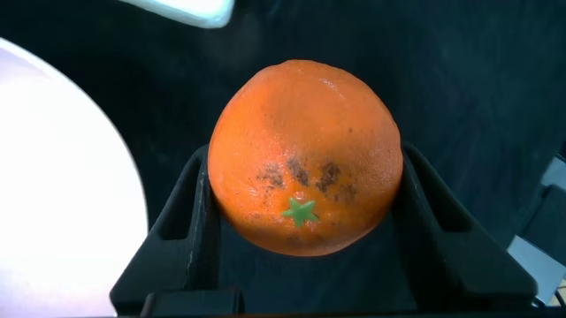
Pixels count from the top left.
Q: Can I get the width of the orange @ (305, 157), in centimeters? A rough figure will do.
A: 6
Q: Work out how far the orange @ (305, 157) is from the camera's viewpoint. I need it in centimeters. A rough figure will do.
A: 8
